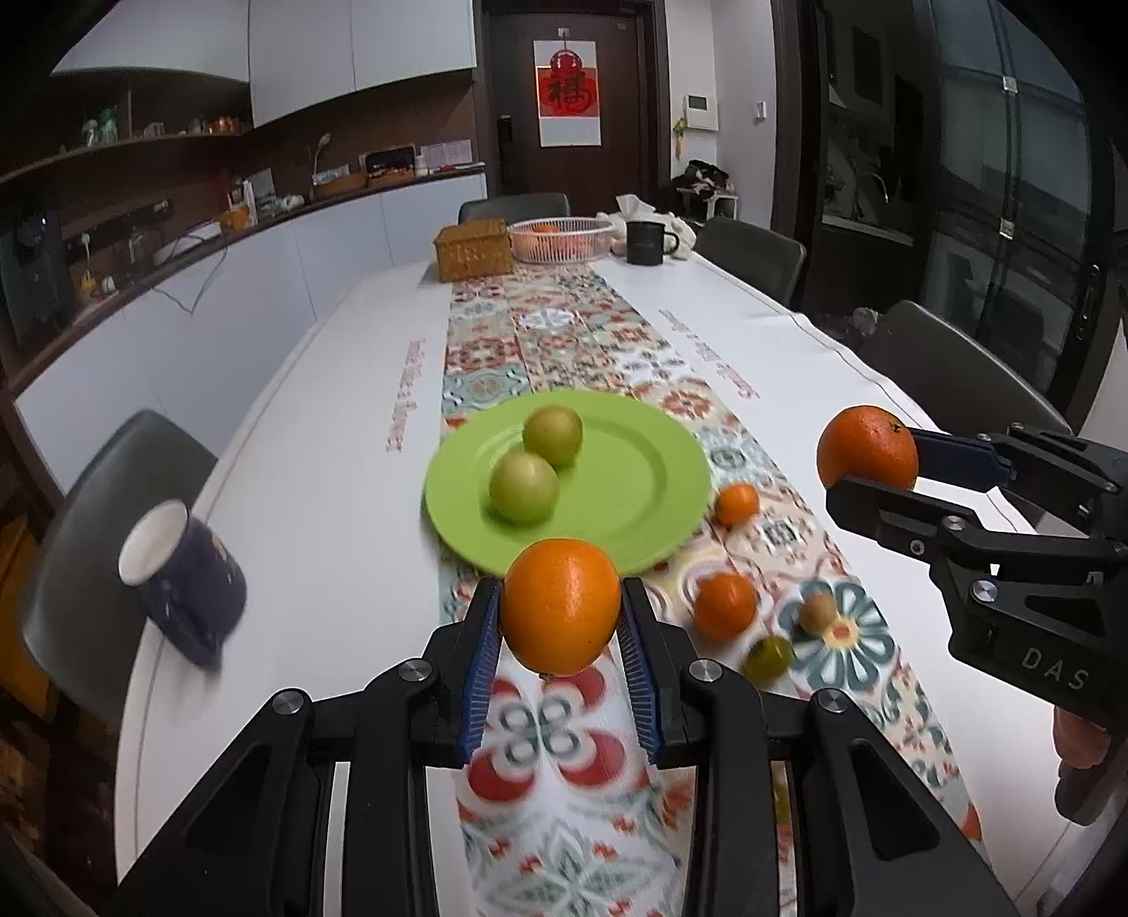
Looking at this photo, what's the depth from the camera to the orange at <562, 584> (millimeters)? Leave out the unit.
97
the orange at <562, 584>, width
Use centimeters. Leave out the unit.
2.9
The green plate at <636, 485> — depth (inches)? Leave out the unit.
13.1
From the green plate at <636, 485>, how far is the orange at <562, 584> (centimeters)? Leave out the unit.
24.4
